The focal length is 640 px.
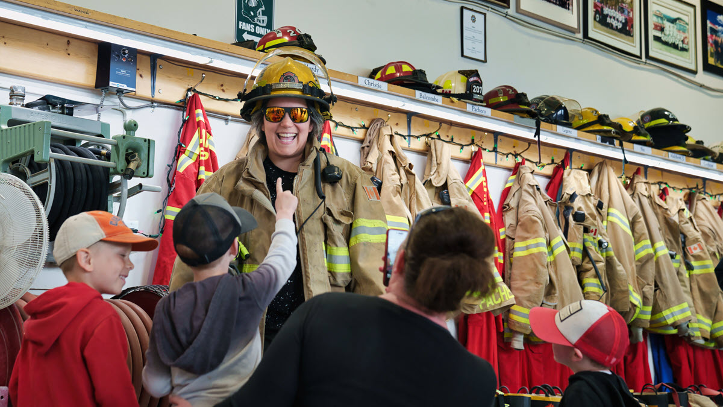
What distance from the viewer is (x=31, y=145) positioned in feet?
7.98

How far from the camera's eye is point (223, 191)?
2.62 meters

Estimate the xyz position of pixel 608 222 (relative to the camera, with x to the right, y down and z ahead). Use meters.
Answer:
(2.12, 0.16, 5.50)

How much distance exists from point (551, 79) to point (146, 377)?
18.1 ft

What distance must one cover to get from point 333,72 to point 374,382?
2.93 meters

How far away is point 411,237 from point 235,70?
2.62 metres

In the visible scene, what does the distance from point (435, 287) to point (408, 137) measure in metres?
3.66

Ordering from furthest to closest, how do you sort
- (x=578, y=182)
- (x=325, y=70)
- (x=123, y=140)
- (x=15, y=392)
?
(x=578, y=182) > (x=325, y=70) > (x=123, y=140) > (x=15, y=392)

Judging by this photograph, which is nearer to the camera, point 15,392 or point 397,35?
point 15,392

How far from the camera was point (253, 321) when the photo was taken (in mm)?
1818

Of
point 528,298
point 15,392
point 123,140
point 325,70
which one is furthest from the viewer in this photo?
point 528,298

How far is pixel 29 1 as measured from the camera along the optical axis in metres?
3.00

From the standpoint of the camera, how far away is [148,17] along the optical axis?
4.15 metres

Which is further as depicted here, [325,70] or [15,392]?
[325,70]

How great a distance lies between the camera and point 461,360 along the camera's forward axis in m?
1.40

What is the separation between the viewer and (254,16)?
460 cm

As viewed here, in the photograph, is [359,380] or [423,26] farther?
[423,26]

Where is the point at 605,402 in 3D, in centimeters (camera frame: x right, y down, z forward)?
(87, 71, 229)

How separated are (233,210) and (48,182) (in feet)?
3.21

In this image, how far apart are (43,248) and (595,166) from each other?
16.0 feet

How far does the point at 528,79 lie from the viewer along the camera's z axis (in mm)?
6199

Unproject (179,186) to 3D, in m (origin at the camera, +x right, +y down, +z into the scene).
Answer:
(-1.03, -0.10, 3.62)

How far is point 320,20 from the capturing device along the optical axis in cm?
492
